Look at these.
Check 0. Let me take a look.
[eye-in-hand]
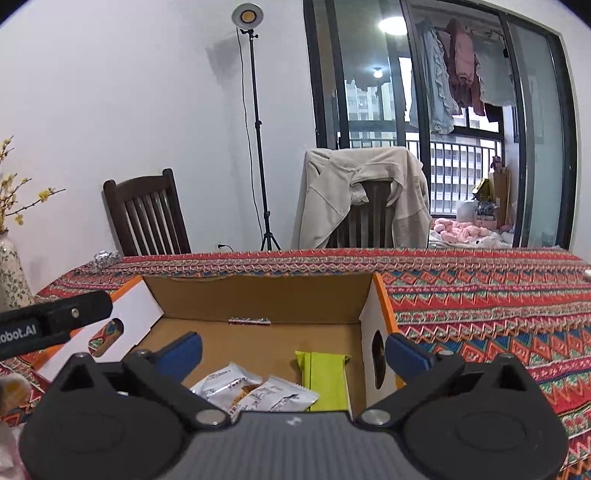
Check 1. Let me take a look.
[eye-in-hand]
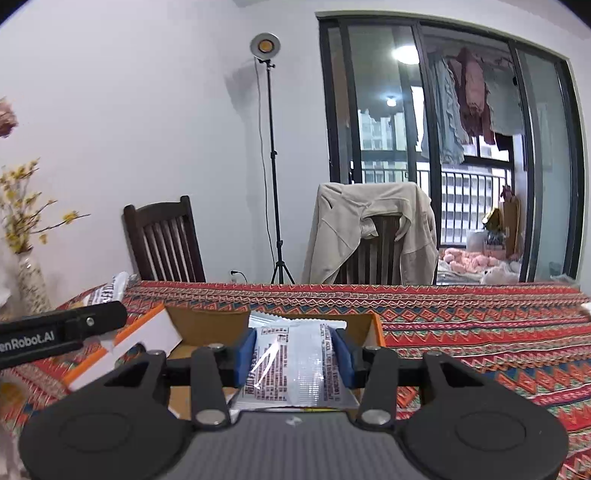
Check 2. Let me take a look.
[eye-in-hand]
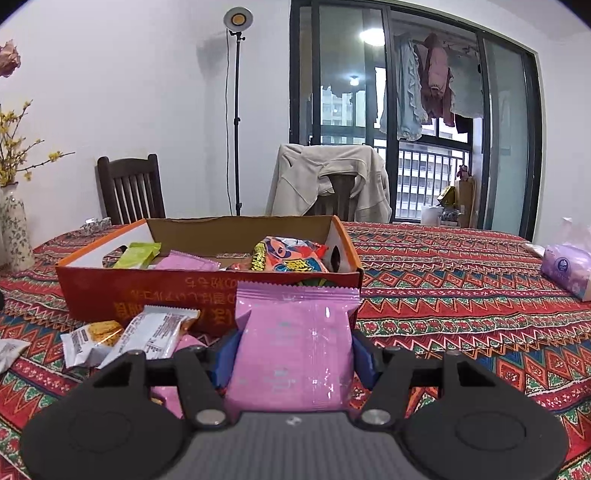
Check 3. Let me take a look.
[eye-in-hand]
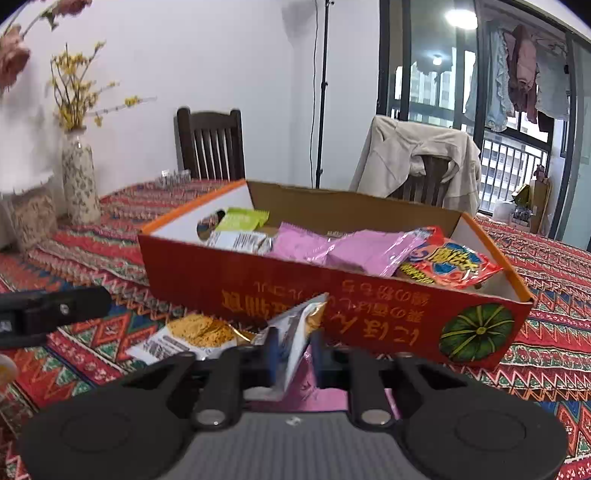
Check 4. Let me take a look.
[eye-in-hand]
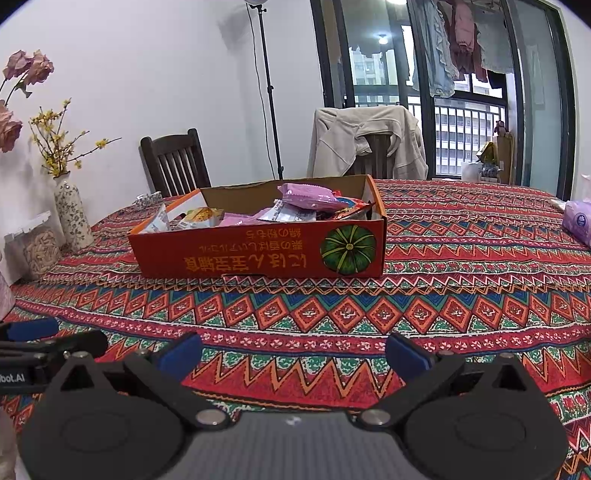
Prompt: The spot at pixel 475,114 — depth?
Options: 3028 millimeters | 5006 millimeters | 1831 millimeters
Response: 3028 millimeters

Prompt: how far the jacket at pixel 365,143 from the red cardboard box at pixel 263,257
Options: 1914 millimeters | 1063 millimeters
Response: 1063 millimeters

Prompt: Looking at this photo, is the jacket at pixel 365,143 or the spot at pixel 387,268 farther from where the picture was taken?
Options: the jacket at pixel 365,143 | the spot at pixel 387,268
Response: the jacket at pixel 365,143

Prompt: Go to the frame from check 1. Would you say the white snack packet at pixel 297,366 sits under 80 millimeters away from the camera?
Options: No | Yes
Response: No

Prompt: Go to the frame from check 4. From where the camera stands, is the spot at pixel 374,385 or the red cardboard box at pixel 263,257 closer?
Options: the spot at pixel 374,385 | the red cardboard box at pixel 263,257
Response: the spot at pixel 374,385

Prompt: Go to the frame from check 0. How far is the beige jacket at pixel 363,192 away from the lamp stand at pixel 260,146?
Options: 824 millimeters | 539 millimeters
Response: 824 millimeters

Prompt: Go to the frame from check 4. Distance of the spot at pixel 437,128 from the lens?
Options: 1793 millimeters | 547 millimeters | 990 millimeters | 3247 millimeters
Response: 3247 millimeters

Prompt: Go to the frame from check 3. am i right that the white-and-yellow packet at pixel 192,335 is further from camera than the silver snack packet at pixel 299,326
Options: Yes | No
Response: Yes

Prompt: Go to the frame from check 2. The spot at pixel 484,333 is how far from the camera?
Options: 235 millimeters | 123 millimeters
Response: 235 millimeters

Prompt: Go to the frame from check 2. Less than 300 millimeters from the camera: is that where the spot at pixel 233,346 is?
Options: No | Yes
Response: Yes

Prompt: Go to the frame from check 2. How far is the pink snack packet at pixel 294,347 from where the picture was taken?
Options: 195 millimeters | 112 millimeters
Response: 112 millimeters

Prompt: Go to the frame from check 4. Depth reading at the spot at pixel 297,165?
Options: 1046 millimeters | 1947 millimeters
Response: 1947 millimeters

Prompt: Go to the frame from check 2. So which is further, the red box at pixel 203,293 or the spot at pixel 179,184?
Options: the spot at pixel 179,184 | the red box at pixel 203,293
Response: the spot at pixel 179,184

